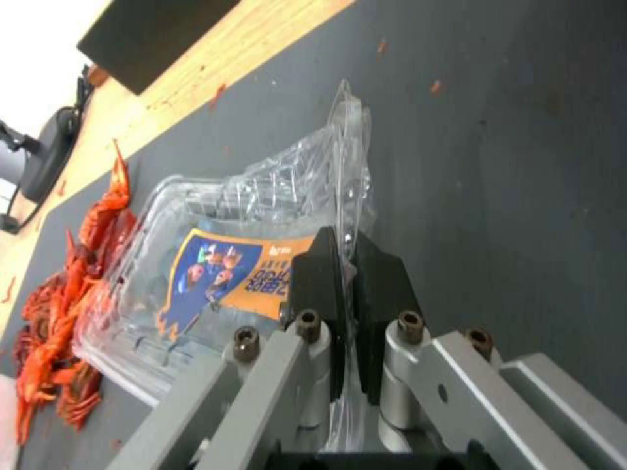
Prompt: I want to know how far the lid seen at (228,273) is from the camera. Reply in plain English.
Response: The camera is separated from the lid seen at (228,273) by 0.184 metres.

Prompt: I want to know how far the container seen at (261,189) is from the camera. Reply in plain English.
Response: The camera is separated from the container seen at (261,189) by 0.199 metres.

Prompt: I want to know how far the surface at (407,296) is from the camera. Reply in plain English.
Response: The camera is separated from the surface at (407,296) by 0.100 metres.

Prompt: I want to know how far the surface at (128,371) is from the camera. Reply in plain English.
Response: The camera is separated from the surface at (128,371) by 0.217 metres.

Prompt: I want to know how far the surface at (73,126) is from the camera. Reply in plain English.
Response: The camera is separated from the surface at (73,126) by 0.568 metres.

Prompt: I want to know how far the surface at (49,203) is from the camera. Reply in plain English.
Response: The camera is separated from the surface at (49,203) by 0.542 metres.

